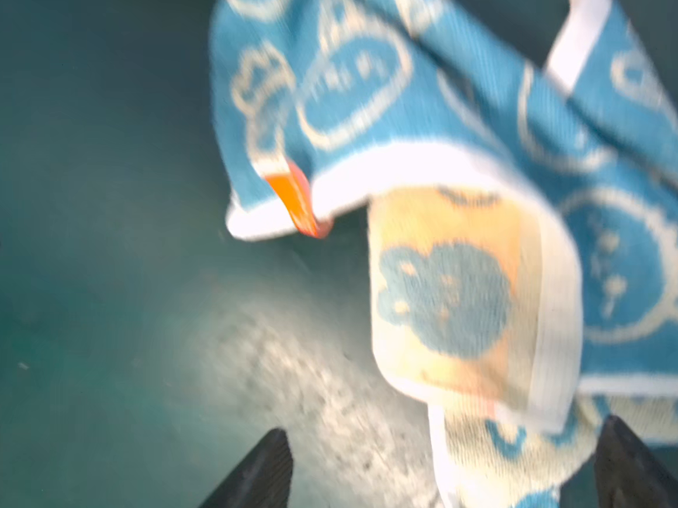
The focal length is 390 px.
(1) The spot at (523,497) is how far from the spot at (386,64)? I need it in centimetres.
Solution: 16.2 centimetres.
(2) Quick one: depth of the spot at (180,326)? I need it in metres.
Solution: 0.229 metres.
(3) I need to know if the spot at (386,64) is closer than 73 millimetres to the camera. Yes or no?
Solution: No.
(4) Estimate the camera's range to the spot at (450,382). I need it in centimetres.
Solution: 15.0 centimetres.
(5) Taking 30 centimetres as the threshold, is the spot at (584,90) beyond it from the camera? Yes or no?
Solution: No.
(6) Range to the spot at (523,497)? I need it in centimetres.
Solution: 14.6 centimetres.
